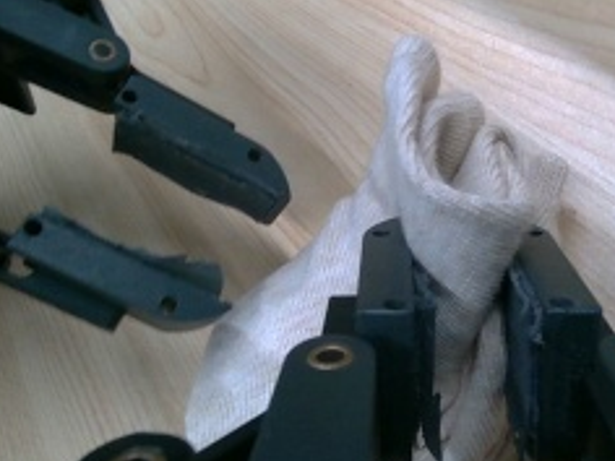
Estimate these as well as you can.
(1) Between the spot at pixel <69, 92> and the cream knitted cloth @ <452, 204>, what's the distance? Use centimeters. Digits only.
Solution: 9.4
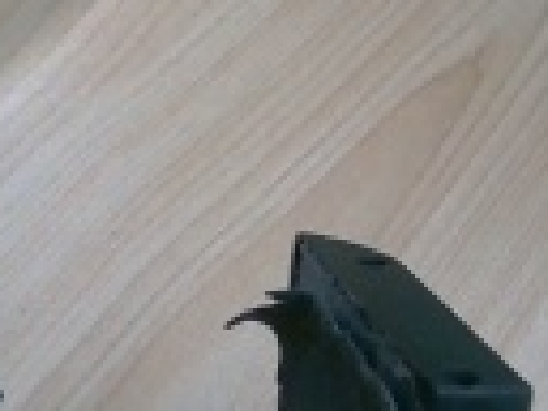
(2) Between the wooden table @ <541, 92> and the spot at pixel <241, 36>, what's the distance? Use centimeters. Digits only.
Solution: 6.7
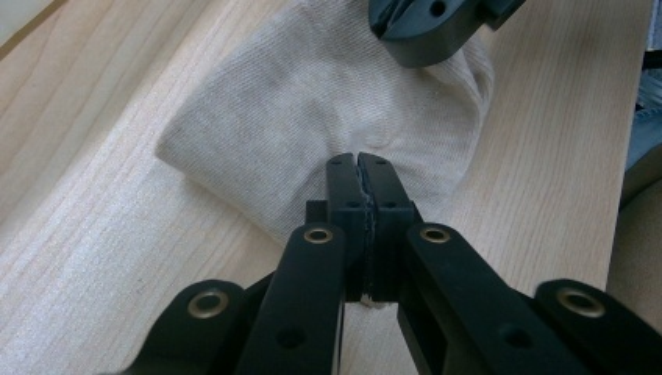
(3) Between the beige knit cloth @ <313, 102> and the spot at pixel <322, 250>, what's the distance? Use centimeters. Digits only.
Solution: 6.0
